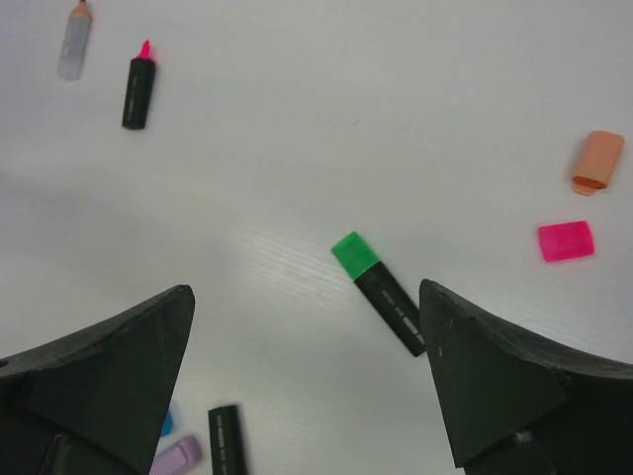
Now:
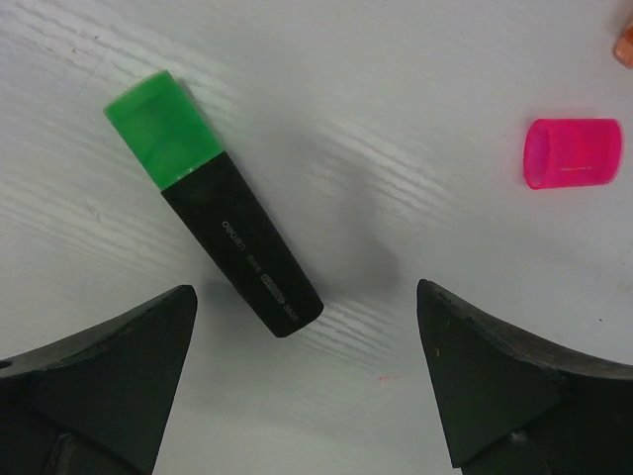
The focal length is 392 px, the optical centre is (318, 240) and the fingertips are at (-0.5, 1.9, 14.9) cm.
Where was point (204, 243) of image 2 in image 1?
[374, 302]
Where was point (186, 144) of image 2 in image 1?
[363, 259]
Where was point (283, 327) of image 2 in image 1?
[417, 348]
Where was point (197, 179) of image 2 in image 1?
[368, 273]
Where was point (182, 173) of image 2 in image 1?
[362, 272]
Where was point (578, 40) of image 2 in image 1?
[550, 188]
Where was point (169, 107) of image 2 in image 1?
[356, 244]
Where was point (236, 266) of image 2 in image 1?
[388, 314]
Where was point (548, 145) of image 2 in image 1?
[549, 238]
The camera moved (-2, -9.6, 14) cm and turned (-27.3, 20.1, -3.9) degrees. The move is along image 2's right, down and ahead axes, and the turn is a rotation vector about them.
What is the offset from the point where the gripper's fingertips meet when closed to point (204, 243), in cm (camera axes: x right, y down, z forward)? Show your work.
Match in image 1: (374, 302)
Lens distortion: small
Without the rotation = (374, 302) rotated by (27.3, -20.1, 3.9) degrees = (234, 107)
Shift in y = 107 - 243 = -136 px
Pixels from centre = 107 - 240 = -133 px
Depth = (focal length * move down - pixels from centre * move ahead) / shift = (392 * (-9.6) - (-133) * 14) / (-136) = (-3763.2 - (-1862)) / (-136) = -1901.2 / (-136) = 14.0 cm
Right of the camera = (x - centre x) * depth / focal length = (204 - 318) * 14.0 / 392 = -4.1 cm
Down from the camera = (y - centre y) * depth / focal length = (243 - 240) * 14.0 / 392 = 0.1 cm
From the fingertips = (right, down, depth) - fingertips = (-4.1, 0.1, 14.0) - (-0.5, 1.9, 14.9) = (-3.6, -1.8, -0.9) cm
Between the fingers? no
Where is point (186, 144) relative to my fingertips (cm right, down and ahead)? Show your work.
Match in image 1: (363, 259)
Lens distortion: small
Without the rotation = (363, 259) rotated by (27.3, -20.1, 3.9) degrees = (224, 56)
Shift in y = 56 - 144 = -88 px
Pixels from centre = 56 - 240 = -184 px
Depth = (focal length * move down - pixels from centre * move ahead) / shift = (392 * (-9.6) - (-184) * 14) / (-88) = (-3763.2 - (-2576)) / (-88) = -1187.2 / (-88) = 13.5 cm
Right of the camera = (x - centre x) * depth / focal length = (186 - 318) * 13.5 / 392 = -4.5 cm
Down from the camera = (y - centre y) * depth / focal length = (144 - 240) * 13.5 / 392 = -3.3 cm
From the fingertips = (right, down, depth) - fingertips = (-4.5, -3.3, 13.5) - (-0.5, 1.9, 14.9) = (-4.0, -5.2, -1.4) cm
Between the fingers? no
